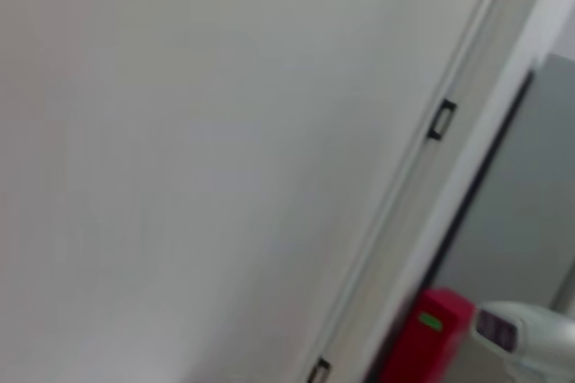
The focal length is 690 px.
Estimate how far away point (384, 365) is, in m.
2.673
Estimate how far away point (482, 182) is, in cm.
251.3
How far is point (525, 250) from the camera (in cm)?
250.4
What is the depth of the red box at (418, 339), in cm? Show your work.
True span ~ 22.7 cm
Edges: (401, 330), (451, 357)
Span in pixels = sqrt((451 - 401)**2 + (357 - 330)**2) = 57 px
Depth = focal length * true span / span in pixels = 690 * 22.7 / 57 = 274.8 cm
